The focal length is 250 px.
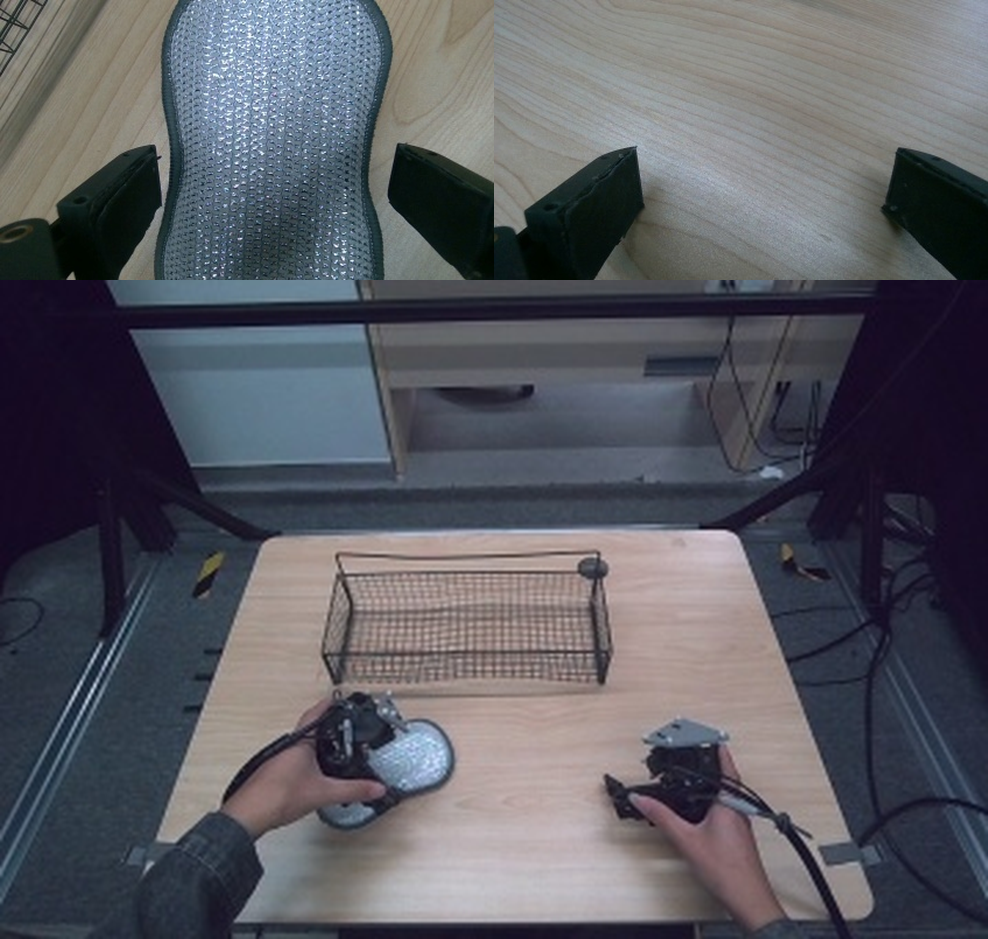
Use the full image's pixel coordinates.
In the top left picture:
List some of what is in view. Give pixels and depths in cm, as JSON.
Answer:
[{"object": "sponge", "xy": [273, 134], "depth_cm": 10.4}]

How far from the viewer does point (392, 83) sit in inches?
4.63

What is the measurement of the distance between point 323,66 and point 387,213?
0.253 feet

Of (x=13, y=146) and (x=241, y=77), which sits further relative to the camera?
(x=13, y=146)

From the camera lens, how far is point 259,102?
0.342ft

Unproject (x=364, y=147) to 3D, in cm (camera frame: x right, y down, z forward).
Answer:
(5.0, 0.3, 10.6)

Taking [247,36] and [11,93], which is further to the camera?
[11,93]

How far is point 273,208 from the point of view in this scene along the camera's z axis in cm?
10.6

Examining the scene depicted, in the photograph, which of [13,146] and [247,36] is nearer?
[247,36]

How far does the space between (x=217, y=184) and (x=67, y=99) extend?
0.295ft

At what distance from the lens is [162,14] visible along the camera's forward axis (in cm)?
12.5

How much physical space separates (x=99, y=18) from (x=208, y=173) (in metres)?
0.096

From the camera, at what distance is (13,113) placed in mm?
129

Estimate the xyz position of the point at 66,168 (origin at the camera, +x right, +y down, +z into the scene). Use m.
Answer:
(-0.093, 0.014, 0.128)

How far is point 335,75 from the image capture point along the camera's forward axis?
0.341 feet

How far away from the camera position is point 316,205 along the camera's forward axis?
0.345 ft

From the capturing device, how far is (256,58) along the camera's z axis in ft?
0.343

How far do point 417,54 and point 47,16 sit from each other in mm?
182
